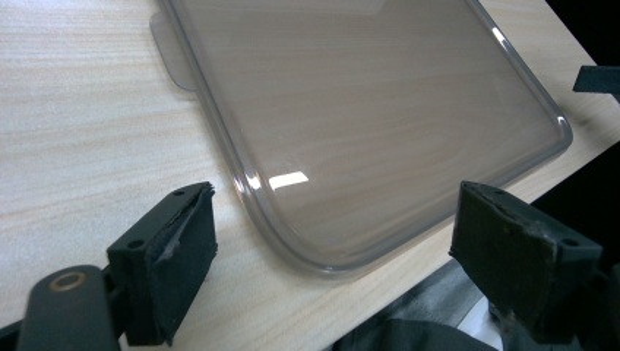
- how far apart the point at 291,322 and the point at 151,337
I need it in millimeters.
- About 64 millimeters
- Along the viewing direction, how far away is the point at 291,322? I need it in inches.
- About 4.6 inches
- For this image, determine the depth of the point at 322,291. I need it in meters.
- About 0.126 meters
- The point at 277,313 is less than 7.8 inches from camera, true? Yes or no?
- Yes
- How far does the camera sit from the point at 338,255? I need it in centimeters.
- About 13.7 centimeters
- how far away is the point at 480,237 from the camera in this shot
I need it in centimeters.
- About 8.2 centimeters
